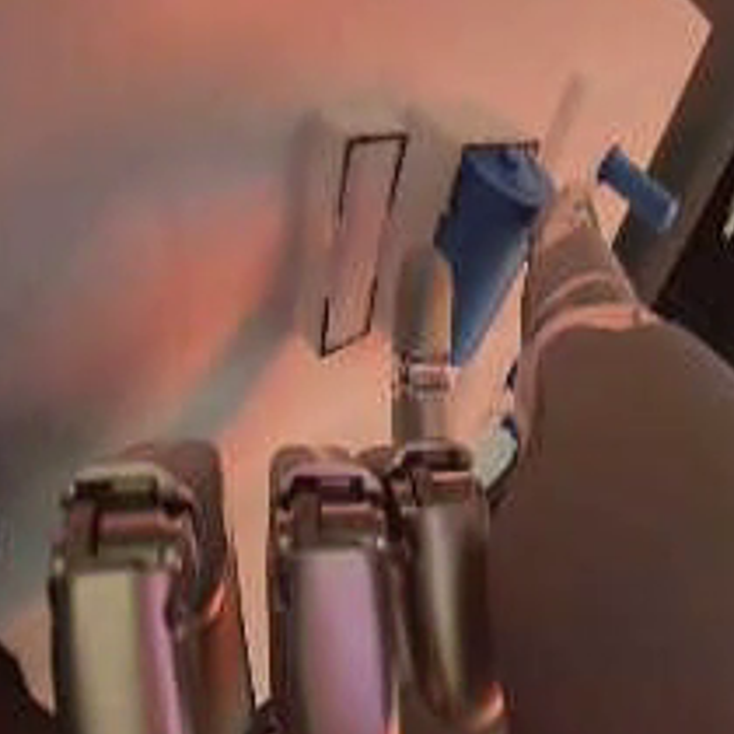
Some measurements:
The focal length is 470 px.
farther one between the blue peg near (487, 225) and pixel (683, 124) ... pixel (683, 124)
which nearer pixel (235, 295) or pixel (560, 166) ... pixel (235, 295)
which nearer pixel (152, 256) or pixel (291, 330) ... pixel (152, 256)
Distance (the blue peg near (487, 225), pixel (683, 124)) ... 28.5 cm
